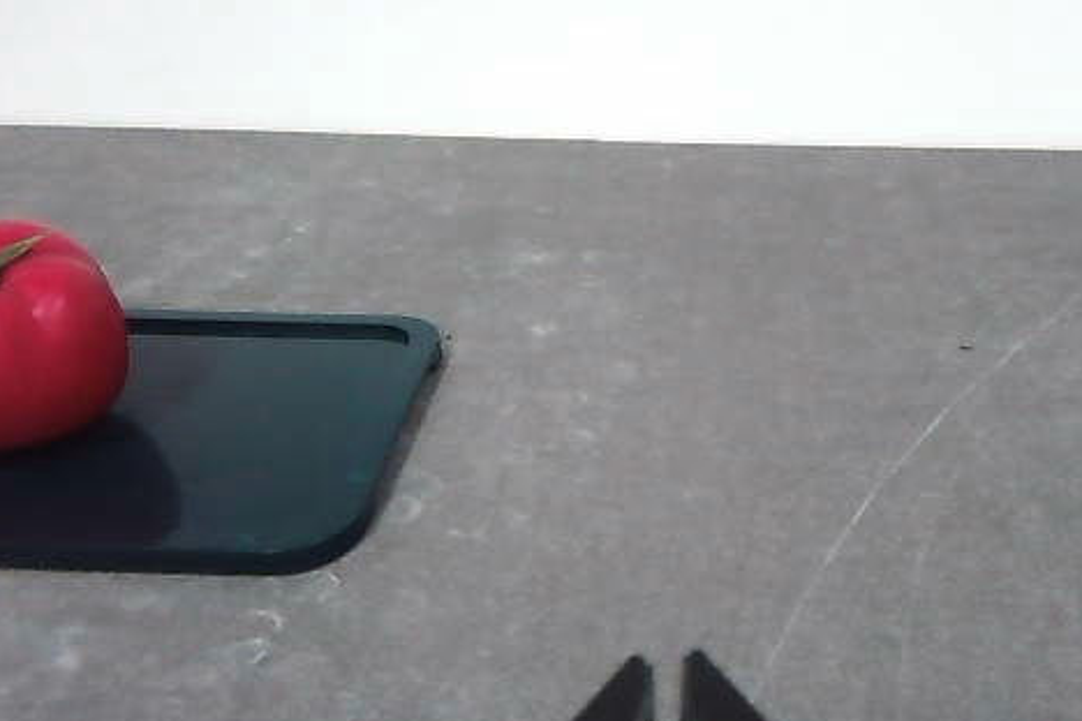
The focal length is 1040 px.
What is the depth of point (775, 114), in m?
0.680
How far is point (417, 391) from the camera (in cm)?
40.3
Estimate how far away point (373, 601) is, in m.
0.308
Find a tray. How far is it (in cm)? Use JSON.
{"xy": [239, 454], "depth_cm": 36.5}
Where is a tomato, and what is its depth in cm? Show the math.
Location: (12, 315)
Edges: (16, 220), (16, 447)
Size in the image = 447 - 220 = 227 px
Actual size ≈ 7.9 cm
Distance = focal length * actual size / size in the image = 1040 * 7.9 / 227 = 36.2 cm
